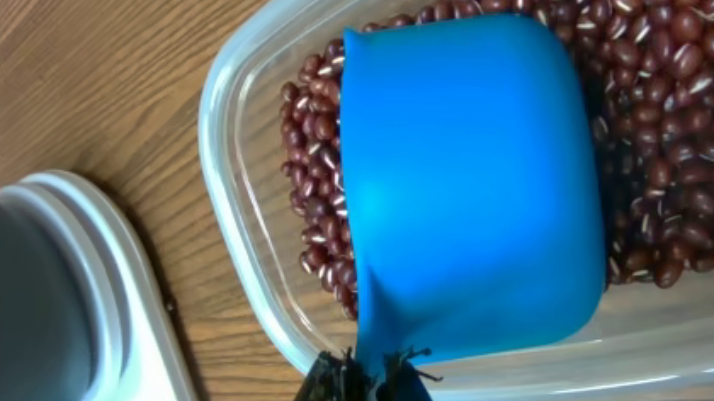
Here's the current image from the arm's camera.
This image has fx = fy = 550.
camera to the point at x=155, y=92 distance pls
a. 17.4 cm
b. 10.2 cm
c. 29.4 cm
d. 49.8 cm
c
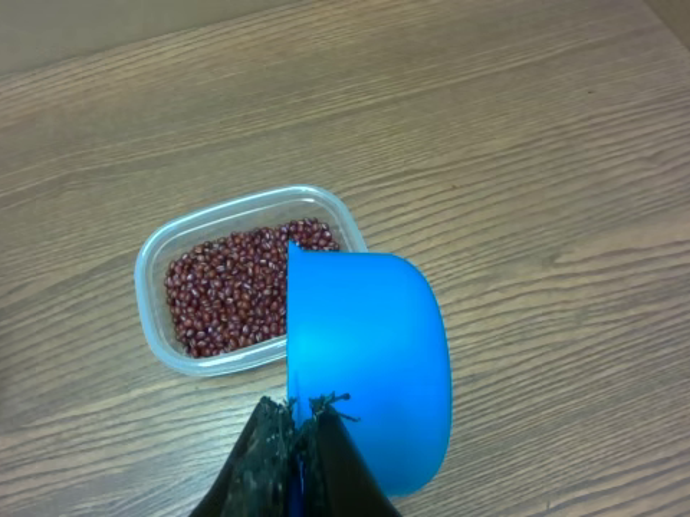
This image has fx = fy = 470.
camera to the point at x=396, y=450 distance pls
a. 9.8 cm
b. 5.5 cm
a
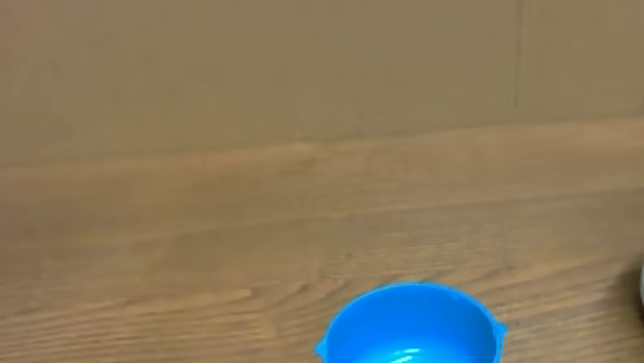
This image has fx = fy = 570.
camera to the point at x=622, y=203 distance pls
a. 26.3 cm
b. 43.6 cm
b
